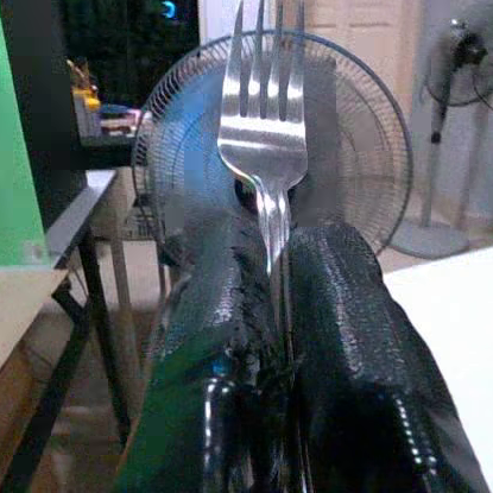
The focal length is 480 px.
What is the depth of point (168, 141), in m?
0.753
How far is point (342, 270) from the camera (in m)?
0.072
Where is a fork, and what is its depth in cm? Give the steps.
Position in the image: (263, 149)
Edges: (217, 137), (304, 135)
Apparent size = sqrt((304 - 217)^2 + (137 - 135)^2) = 87 px
Physical size: about 2.2 cm
Distance from the camera = focal length * physical size / apparent size = 480 * 2.2 / 87 = 12.1 cm
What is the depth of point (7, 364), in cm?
38.0
